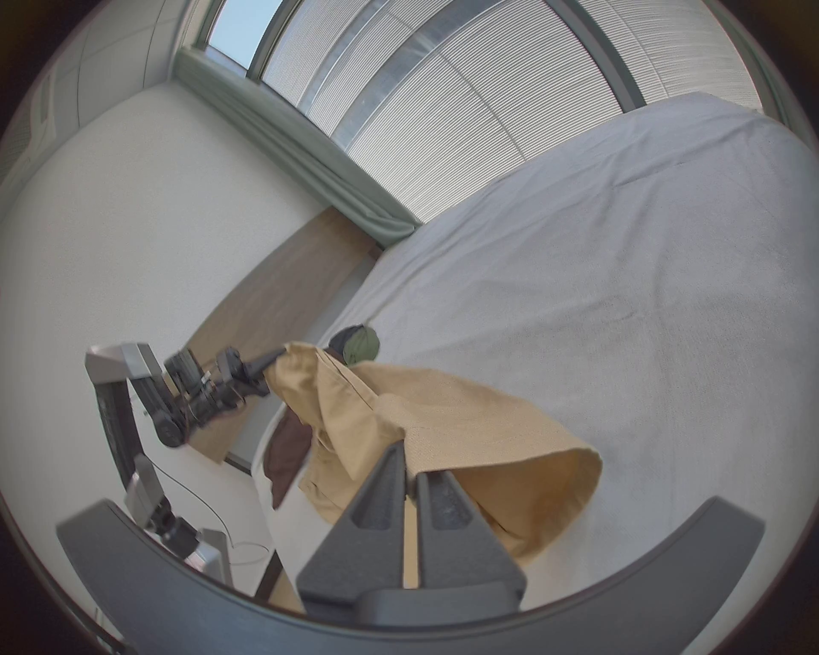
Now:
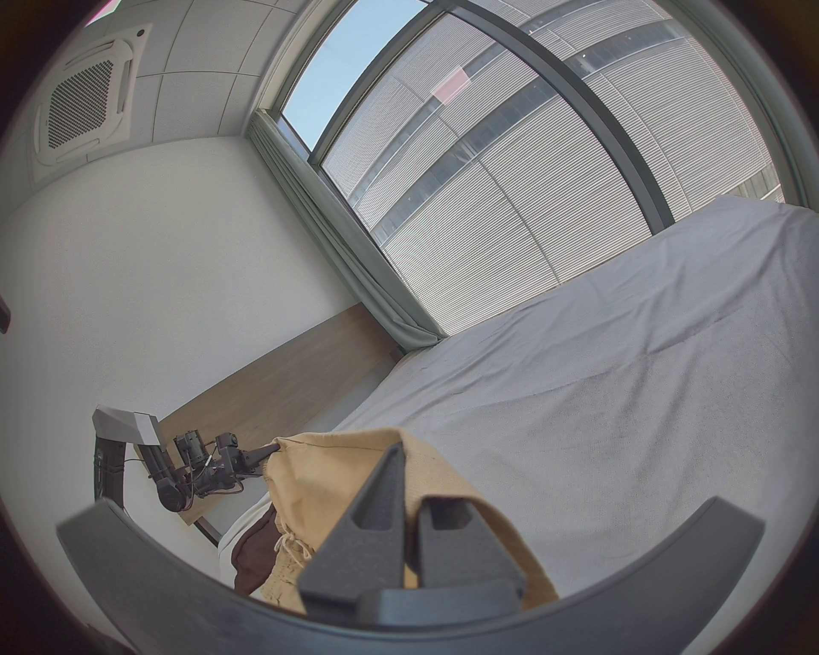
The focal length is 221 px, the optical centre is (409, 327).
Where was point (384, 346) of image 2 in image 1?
[362, 245]
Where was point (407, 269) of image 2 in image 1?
[373, 163]
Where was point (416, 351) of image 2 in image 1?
[394, 243]
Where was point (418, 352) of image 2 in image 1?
[396, 244]
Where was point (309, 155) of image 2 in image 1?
[246, 72]
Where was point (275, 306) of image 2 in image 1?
[245, 228]
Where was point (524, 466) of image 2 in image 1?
[511, 279]
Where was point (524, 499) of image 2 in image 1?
[516, 300]
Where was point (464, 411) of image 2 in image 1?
[448, 265]
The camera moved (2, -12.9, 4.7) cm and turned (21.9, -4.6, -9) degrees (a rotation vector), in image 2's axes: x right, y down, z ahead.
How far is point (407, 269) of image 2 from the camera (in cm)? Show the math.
Same point in image 1: (373, 163)
Lens distortion: too large to triangulate
Estimated depth ≈ 136.2 cm
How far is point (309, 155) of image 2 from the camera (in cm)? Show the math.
Same point in image 1: (246, 72)
Lens distortion: too large to triangulate
Estimated depth ≈ 140.0 cm
